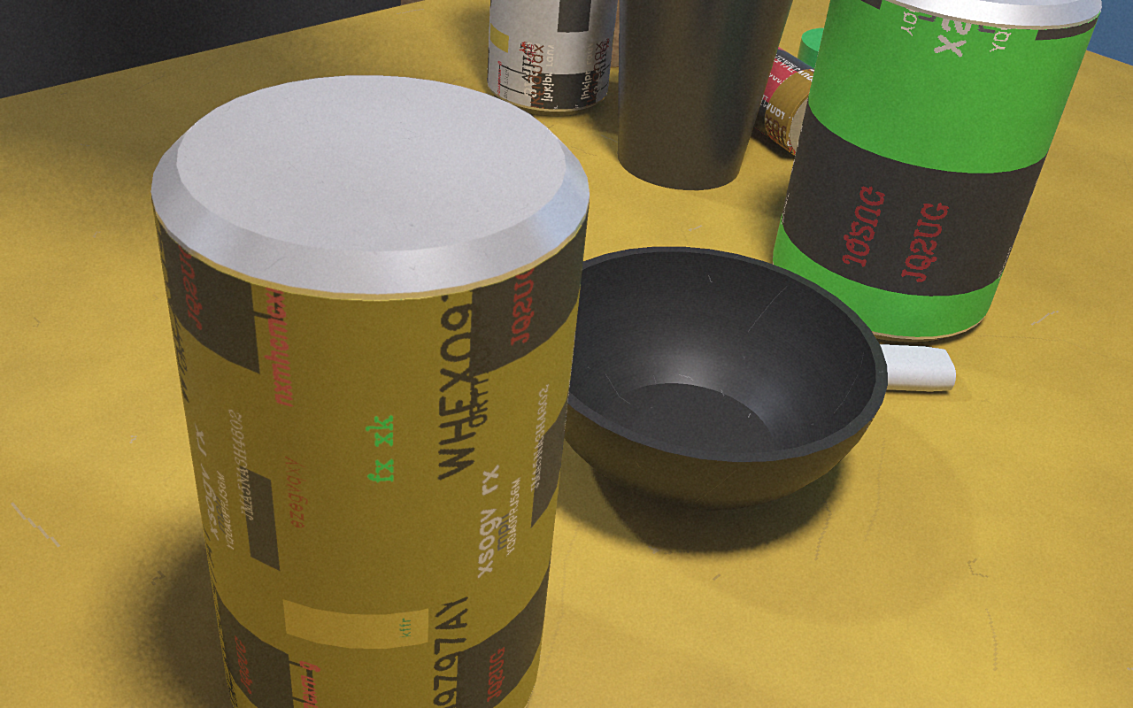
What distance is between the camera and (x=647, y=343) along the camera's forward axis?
0.324 metres

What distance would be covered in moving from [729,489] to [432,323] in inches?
4.90

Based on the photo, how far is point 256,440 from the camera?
16.5cm

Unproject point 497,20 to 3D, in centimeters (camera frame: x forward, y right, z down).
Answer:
(45.7, -2.8, -13.7)

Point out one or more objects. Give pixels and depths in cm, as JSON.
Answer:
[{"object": "bowl", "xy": [715, 377], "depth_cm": 32.4}]

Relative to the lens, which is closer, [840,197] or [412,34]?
[840,197]

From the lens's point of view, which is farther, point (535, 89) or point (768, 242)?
point (535, 89)

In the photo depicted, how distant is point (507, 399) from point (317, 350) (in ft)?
0.100

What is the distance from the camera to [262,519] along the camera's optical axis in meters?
0.175

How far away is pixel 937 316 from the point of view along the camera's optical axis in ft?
1.143

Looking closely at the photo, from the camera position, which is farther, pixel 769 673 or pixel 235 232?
pixel 769 673

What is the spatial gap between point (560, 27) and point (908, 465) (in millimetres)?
234

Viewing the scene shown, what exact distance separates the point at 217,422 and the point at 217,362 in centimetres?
1.3

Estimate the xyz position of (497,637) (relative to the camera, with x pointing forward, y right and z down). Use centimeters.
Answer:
(20.1, -1.3, 5.1)

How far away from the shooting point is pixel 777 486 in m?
0.259

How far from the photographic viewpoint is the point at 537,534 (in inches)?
7.76

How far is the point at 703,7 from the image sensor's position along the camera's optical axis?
14.96 inches

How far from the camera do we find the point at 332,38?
20.57 inches
